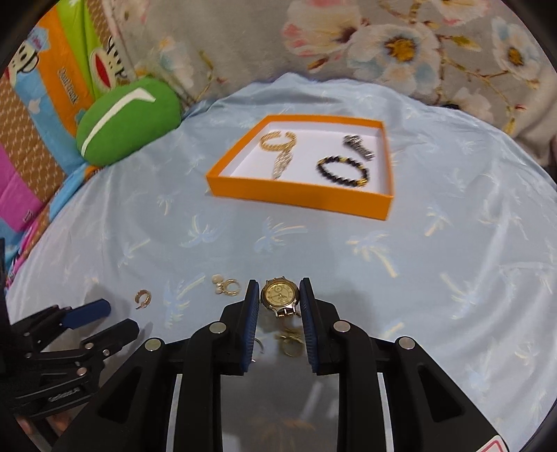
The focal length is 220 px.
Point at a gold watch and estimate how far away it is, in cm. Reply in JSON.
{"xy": [279, 294], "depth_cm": 12.3}
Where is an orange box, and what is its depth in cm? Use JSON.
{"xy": [298, 185], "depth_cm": 20.4}
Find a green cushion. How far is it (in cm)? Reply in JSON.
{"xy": [136, 113], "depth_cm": 43.4}
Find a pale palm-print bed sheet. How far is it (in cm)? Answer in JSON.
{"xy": [457, 272], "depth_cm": 14.5}
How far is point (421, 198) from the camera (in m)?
0.21
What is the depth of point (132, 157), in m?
0.43
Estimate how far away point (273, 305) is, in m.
0.12
